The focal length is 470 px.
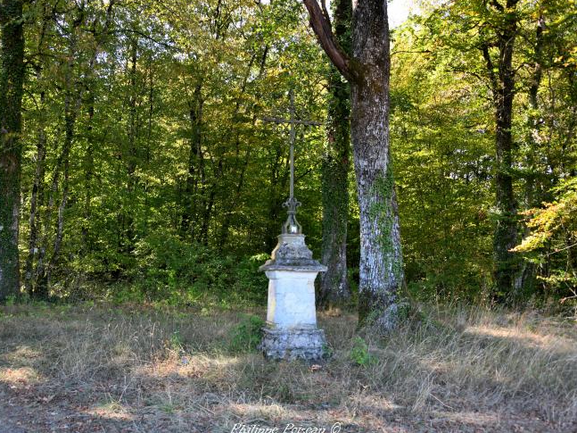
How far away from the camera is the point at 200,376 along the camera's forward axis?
515 centimetres

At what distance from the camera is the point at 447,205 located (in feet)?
51.0

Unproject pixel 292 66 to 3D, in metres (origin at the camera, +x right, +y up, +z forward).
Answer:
(0.11, 3.64, 11.54)

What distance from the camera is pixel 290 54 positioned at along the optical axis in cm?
1129

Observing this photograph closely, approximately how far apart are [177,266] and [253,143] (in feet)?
16.1

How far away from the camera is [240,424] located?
3961 millimetres

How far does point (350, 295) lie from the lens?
37.3 feet

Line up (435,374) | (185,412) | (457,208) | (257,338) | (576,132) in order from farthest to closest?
1. (457,208)
2. (576,132)
3. (257,338)
4. (435,374)
5. (185,412)

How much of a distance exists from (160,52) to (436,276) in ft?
38.0

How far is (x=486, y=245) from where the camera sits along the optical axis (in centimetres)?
1540

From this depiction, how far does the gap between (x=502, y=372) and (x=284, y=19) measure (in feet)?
26.5

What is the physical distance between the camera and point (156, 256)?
13923mm

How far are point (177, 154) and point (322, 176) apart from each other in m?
7.31

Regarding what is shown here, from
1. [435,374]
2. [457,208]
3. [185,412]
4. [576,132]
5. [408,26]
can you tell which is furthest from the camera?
[457,208]

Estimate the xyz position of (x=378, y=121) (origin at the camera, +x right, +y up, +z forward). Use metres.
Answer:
(1.39, 1.45, 7.31)

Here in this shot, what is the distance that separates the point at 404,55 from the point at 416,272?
7.07 metres

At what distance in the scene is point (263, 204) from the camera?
17.1 m

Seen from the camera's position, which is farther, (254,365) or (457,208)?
(457,208)

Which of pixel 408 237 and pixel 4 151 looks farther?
pixel 408 237

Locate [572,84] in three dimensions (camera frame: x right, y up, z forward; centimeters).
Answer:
(584, 271, 978)

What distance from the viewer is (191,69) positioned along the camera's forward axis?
15.9 metres

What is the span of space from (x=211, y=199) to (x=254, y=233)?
1.99m

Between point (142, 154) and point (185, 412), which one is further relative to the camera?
point (142, 154)
